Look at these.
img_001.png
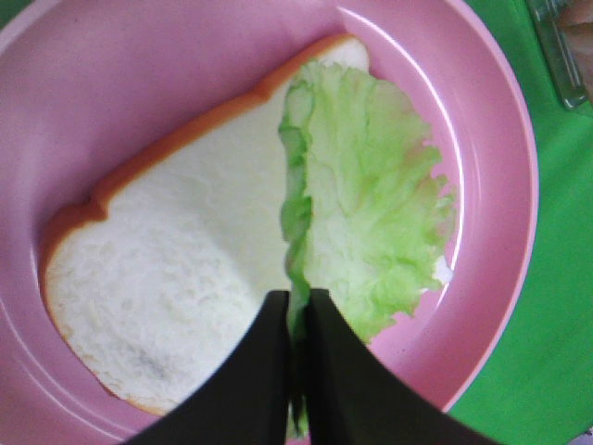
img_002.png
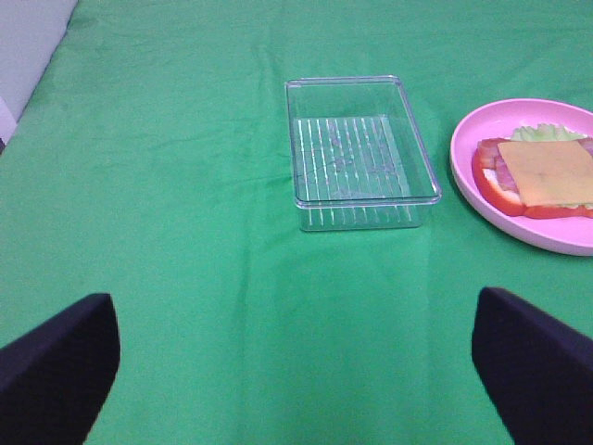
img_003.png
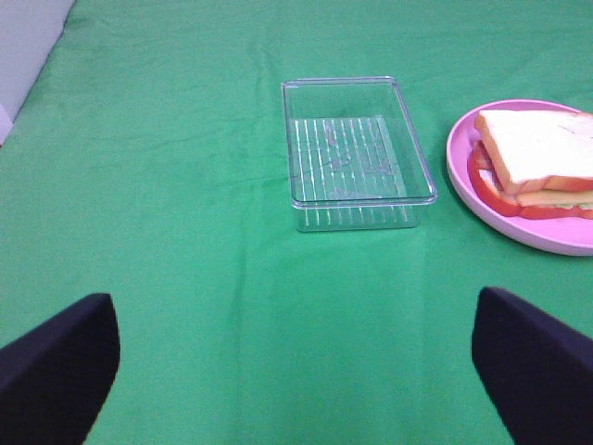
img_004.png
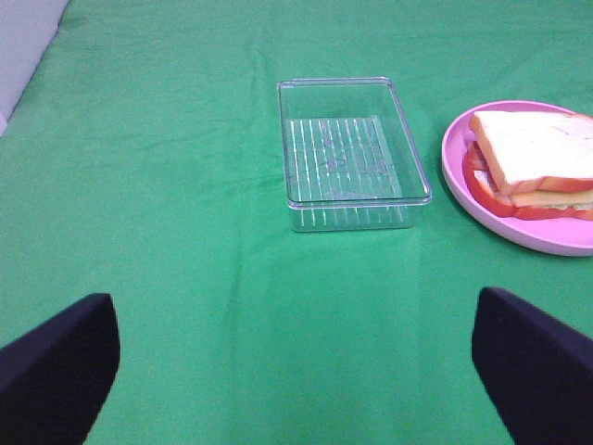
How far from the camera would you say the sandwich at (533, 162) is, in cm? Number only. 44.5
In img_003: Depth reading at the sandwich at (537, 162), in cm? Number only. 44.2
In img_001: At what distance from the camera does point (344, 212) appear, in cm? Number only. 15.3
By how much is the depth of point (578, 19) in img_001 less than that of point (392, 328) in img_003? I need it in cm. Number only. 20.3
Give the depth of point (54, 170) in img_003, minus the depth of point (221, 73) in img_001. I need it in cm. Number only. 34.2
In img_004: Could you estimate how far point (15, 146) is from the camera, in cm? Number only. 51.1
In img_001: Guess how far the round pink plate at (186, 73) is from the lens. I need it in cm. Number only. 14.6
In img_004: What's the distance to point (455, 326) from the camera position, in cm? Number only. 38.6
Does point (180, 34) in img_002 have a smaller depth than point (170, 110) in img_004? no
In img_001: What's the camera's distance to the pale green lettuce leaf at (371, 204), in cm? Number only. 15.7
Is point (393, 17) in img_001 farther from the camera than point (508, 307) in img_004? yes
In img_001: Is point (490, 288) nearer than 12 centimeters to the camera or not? no
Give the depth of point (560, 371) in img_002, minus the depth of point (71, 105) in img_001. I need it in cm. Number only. -5.1
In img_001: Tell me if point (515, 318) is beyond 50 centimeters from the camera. no
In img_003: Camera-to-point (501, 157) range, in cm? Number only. 44.9
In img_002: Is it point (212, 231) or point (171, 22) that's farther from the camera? point (171, 22)
